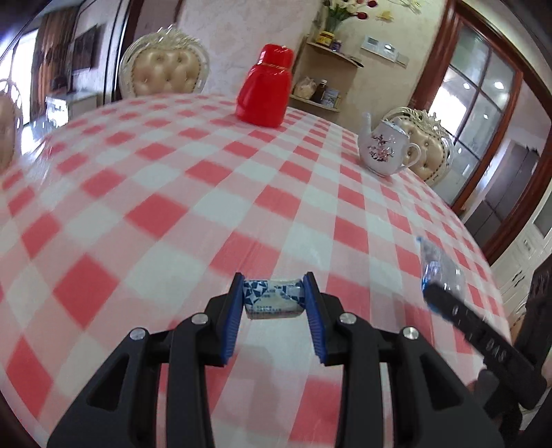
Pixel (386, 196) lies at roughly 434 mm from the camera.
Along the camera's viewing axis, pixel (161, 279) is 158 mm out.
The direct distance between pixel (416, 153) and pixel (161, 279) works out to 1408 mm.
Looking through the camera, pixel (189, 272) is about 172 mm away.
